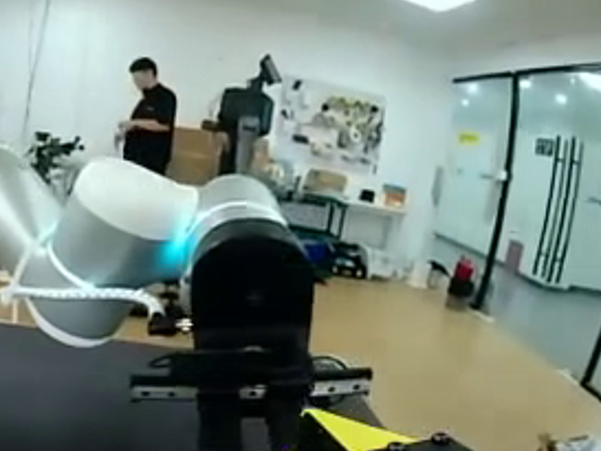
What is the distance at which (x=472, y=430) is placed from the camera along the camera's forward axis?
6.778 ft

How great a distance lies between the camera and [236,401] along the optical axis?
232 millimetres

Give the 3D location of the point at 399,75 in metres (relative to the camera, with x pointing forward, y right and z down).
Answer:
(4.661, 1.117, -1.534)

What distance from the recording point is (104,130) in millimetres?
3921

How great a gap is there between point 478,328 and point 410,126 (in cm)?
218.0

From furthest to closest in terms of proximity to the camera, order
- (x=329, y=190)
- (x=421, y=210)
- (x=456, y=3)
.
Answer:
1. (x=421, y=210)
2. (x=329, y=190)
3. (x=456, y=3)

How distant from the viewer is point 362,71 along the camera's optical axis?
14.887 feet

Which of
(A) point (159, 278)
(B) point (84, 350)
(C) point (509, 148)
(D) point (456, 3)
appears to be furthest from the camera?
(C) point (509, 148)

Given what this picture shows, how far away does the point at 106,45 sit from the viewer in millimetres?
3788

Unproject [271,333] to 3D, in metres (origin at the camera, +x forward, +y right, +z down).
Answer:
(0.255, -0.015, 0.060)

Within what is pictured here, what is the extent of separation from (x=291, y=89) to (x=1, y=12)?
114.61 inches

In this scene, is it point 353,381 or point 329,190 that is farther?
point 329,190

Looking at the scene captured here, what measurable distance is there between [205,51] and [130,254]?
4.101 m

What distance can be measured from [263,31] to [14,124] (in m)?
2.528

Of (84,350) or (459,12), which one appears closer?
(84,350)

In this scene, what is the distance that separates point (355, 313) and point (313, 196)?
1.162 m

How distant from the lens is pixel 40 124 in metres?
3.717

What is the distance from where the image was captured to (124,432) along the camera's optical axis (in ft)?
1.555

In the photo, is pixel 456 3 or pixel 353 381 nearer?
pixel 353 381

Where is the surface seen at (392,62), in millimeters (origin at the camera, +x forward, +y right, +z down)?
(4618, 1053, -1663)

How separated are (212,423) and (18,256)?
0.968ft

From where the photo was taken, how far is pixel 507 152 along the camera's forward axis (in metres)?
4.038

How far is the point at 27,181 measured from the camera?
0.427 metres
